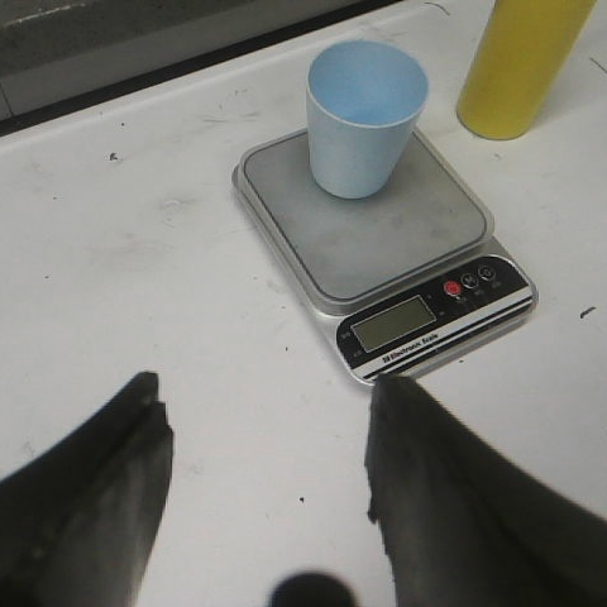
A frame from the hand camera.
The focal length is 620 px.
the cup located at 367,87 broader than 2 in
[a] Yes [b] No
[a]
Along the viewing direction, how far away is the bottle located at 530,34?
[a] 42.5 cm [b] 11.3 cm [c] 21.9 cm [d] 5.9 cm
[a]
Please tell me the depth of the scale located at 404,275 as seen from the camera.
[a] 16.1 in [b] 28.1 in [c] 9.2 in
[a]
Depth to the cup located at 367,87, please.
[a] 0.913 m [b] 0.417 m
[b]
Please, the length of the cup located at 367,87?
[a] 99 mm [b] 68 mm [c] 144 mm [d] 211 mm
[a]
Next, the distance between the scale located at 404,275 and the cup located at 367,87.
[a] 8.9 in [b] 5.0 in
[b]
